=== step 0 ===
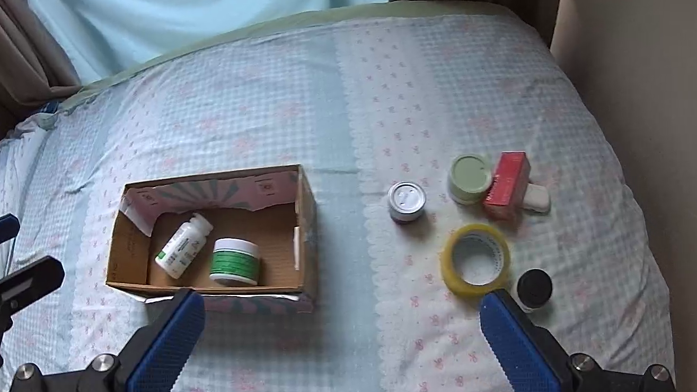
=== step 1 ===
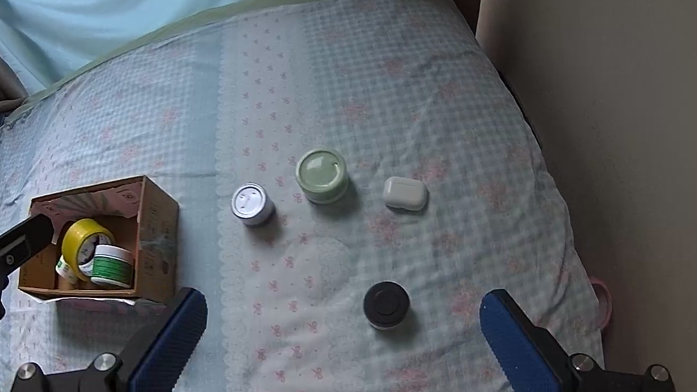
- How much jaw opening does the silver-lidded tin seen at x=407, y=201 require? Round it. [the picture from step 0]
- Something like 5 cm.
